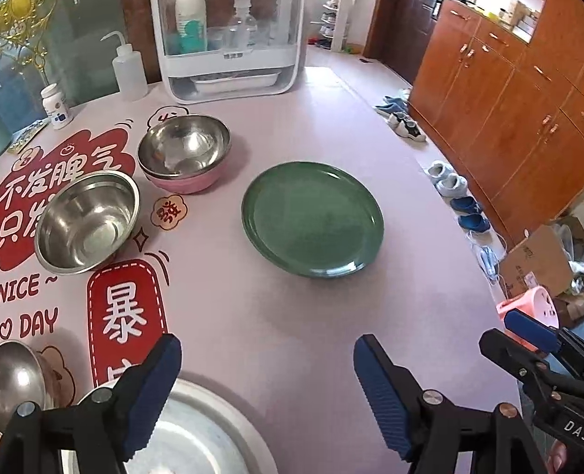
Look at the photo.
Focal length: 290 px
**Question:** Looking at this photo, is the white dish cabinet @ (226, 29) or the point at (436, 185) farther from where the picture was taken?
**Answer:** The point at (436, 185).

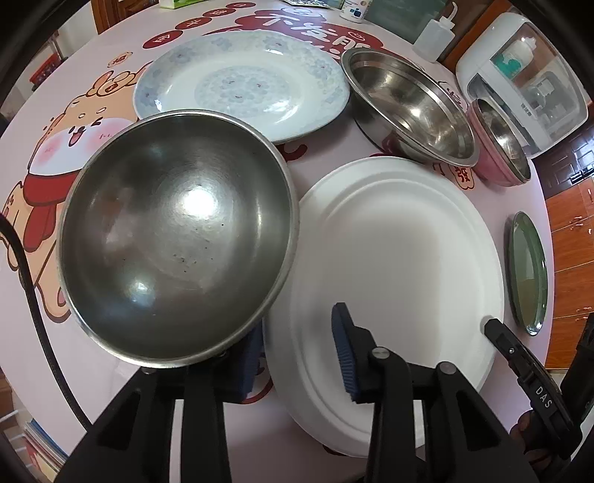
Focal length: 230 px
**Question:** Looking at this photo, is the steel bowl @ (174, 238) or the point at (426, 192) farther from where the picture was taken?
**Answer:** The point at (426, 192).

